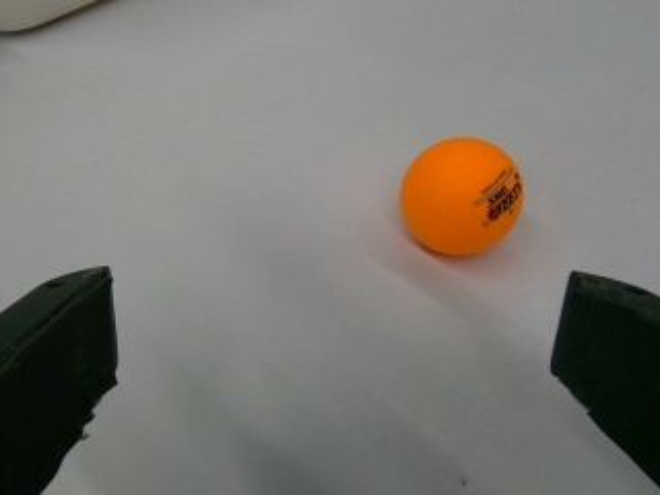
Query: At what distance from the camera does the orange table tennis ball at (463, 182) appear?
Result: 0.138 m from the camera.
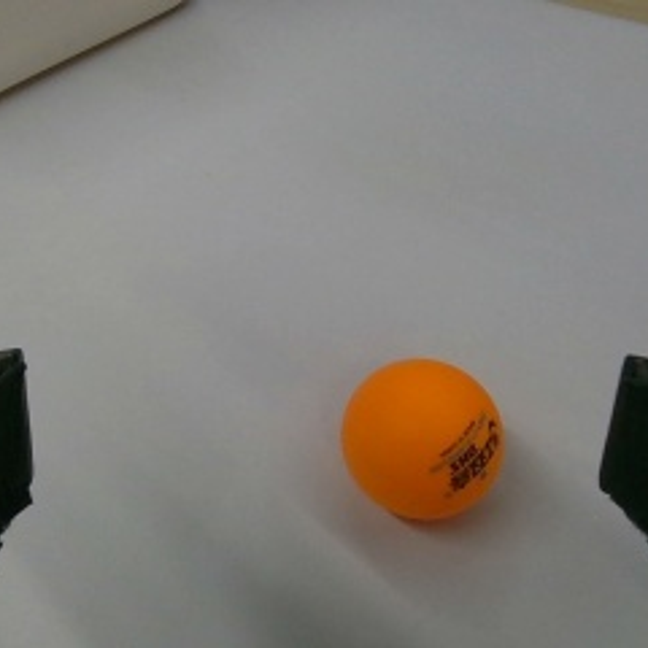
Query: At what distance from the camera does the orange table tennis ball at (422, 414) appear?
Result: 0.135 m from the camera.
